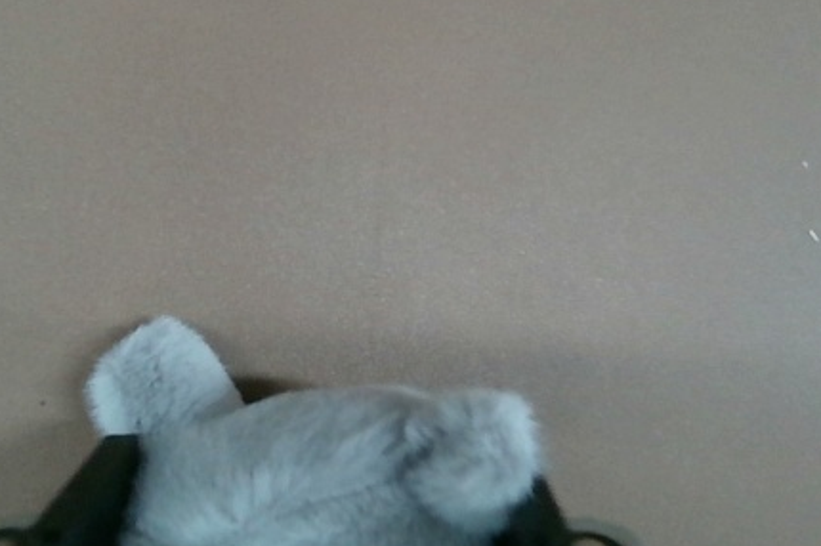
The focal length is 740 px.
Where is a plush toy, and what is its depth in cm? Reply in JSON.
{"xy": [315, 524], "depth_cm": 13.7}
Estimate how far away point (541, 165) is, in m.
0.216
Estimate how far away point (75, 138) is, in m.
0.176
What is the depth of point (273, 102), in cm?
19.2
